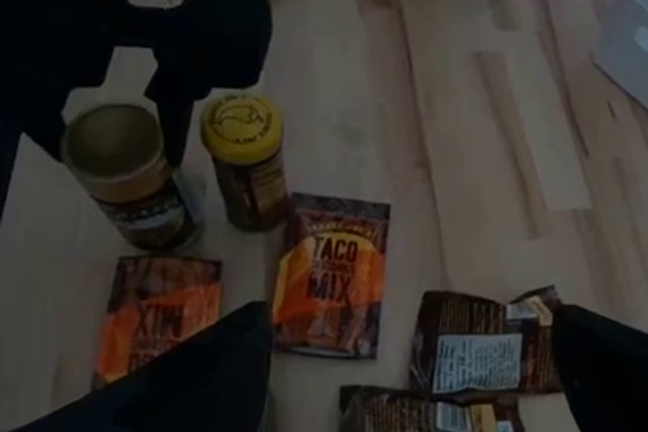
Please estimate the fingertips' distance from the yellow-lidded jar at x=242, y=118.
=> Roughly 9.4 inches.
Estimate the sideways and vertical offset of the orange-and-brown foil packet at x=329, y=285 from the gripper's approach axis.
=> You'd move 1.6 inches left and 4.4 inches down.
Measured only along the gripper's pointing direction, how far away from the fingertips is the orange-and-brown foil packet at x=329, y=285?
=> 9.4 inches forward.
